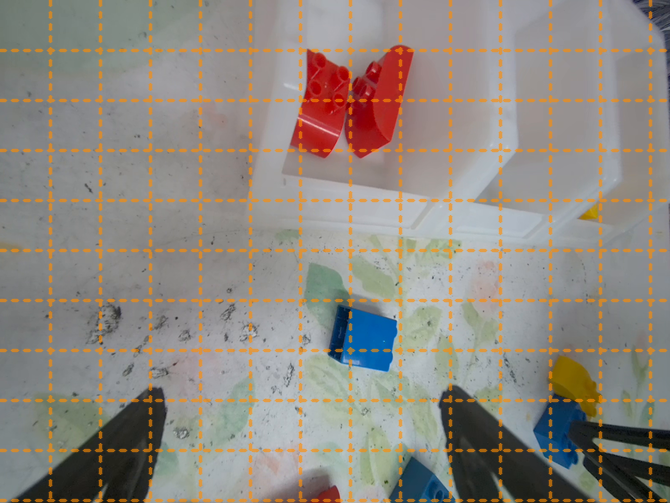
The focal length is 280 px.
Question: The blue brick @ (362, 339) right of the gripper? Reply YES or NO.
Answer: YES

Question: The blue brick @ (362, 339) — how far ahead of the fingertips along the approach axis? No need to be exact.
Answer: About 7 centimetres

